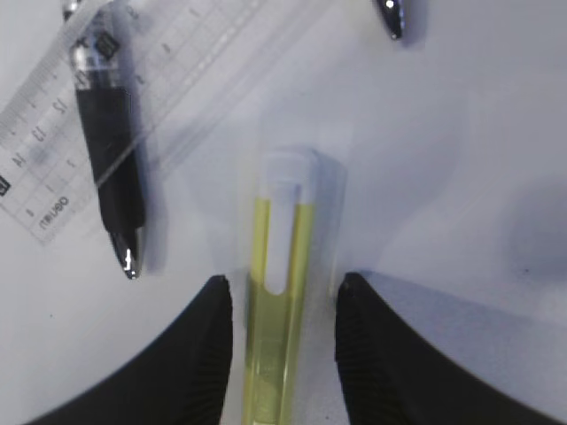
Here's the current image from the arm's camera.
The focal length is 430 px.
Compared with panning right, does panning the camera left carry less or more chance of the pen seen at x=110, y=159 blocking the middle of the view?
Answer:
more
A curtain is lowered over the photo from its top edge. Which of the knife seen at x=282, y=238 or the ruler seen at x=168, y=79 gets covered first?
Answer:
the ruler
In the camera's view, should the gripper head right or left to get from the knife seen at x=282, y=238 to the pen seen at x=110, y=159?
Answer:
left
If a bug swapped left and right in a detector, which object would it wrongly call the left one, the ruler seen at x=168, y=79 or the knife seen at x=282, y=238?
Answer:
the knife
